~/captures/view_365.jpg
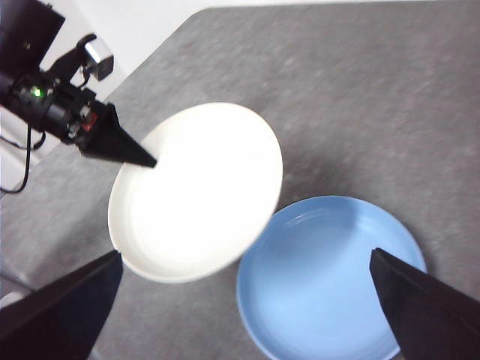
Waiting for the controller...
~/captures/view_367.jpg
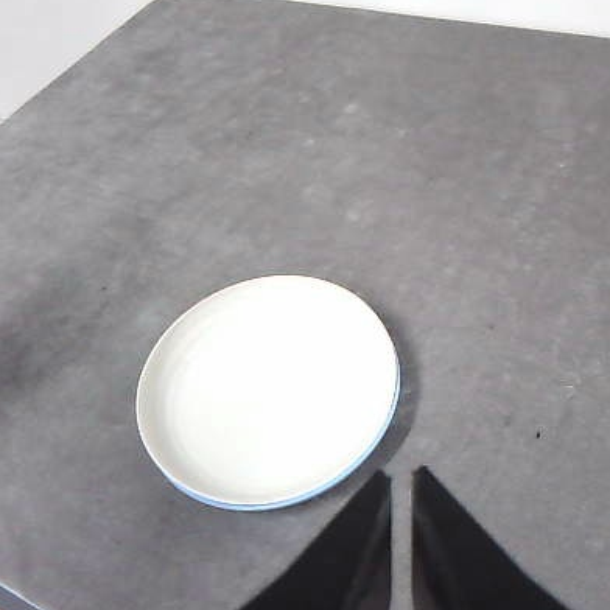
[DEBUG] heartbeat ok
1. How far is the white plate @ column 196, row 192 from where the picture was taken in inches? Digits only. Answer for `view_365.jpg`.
14.4
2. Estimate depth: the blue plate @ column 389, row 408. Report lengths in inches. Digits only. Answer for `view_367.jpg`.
20.7
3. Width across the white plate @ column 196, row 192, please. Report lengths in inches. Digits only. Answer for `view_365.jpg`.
7.6
